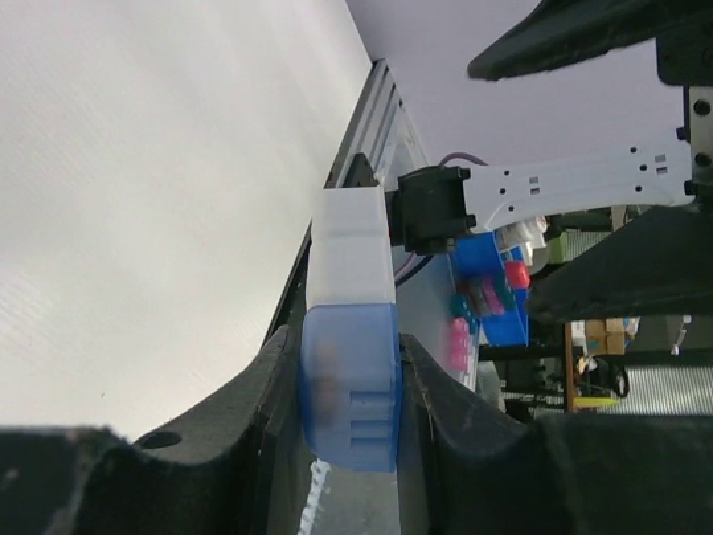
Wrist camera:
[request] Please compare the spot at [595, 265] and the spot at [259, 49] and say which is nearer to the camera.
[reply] the spot at [595, 265]
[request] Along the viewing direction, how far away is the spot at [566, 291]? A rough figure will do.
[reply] 17 centimetres
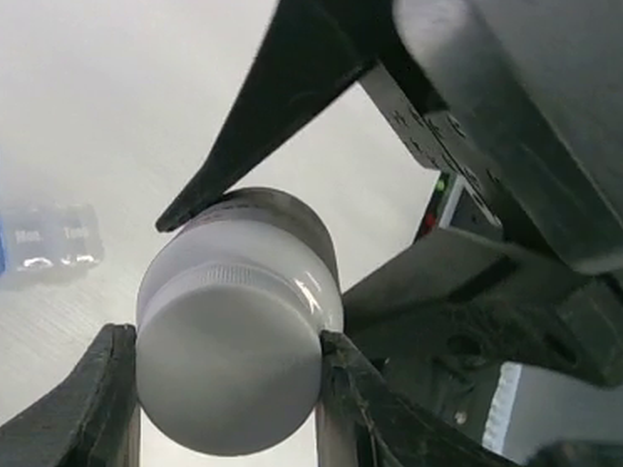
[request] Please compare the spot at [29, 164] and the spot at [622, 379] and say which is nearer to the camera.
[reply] the spot at [622, 379]
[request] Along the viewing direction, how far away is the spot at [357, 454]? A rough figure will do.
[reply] 9 centimetres
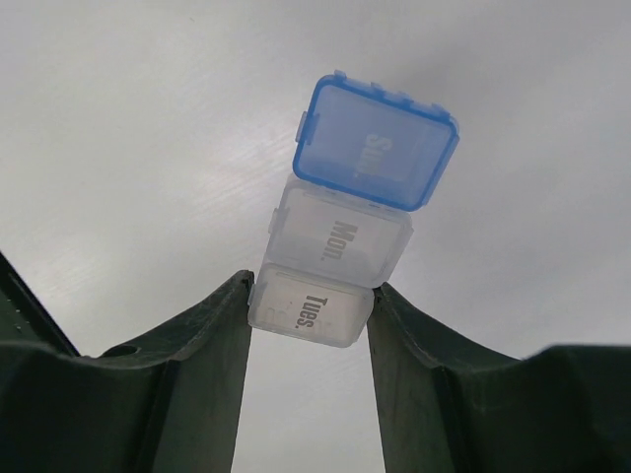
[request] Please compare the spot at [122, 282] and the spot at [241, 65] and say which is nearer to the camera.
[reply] the spot at [241, 65]
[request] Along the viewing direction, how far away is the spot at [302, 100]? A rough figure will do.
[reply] 23 centimetres
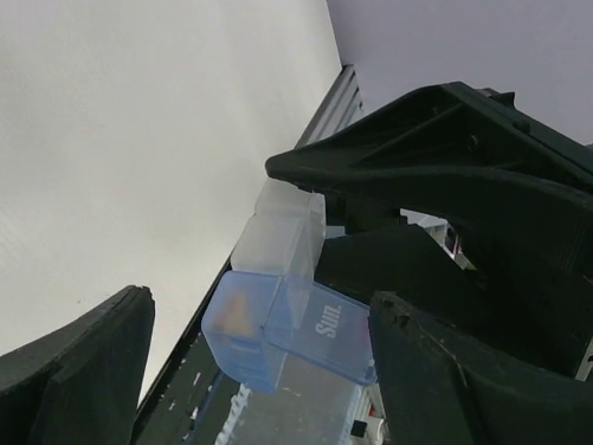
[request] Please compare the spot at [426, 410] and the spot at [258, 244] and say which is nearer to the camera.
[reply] the spot at [426, 410]
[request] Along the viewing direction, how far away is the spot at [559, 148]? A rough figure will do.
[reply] 15 centimetres
